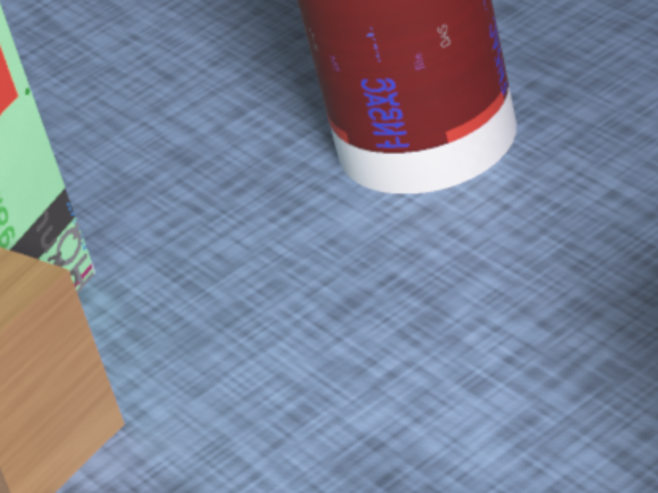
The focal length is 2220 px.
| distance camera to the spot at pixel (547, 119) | 27 inches |
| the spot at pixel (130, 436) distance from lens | 24 inches |
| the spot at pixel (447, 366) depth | 24 inches |
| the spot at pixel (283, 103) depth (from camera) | 28 inches |
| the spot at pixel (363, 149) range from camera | 26 inches |
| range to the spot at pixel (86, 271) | 26 inches |
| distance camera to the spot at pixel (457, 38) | 25 inches |
